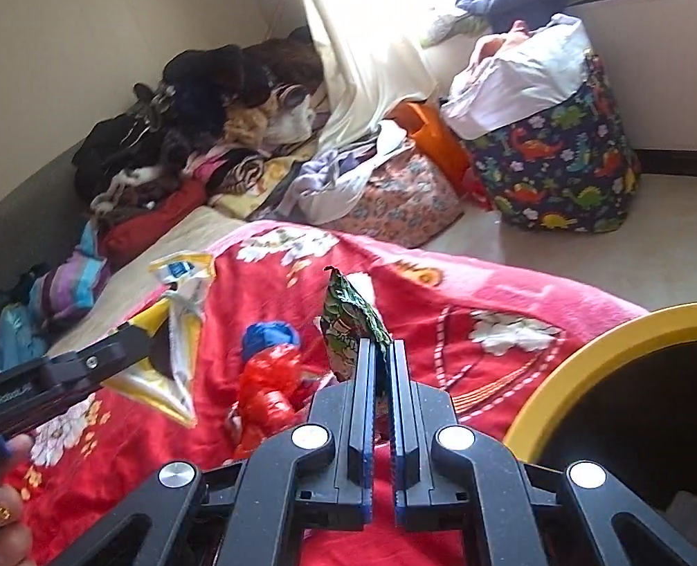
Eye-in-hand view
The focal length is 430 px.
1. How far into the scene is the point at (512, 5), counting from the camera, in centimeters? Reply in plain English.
The camera is separated from the point at (512, 5) by 112.4 centimeters.
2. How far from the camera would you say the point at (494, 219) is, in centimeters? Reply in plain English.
The distance between the lens and the point at (494, 219) is 148.9 centimeters.
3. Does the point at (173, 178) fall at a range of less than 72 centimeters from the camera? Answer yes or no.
No
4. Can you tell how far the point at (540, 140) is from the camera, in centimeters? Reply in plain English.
In camera coordinates, the point at (540, 140) has a depth of 101.4 centimeters.
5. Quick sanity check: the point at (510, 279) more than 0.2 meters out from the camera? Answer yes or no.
Yes
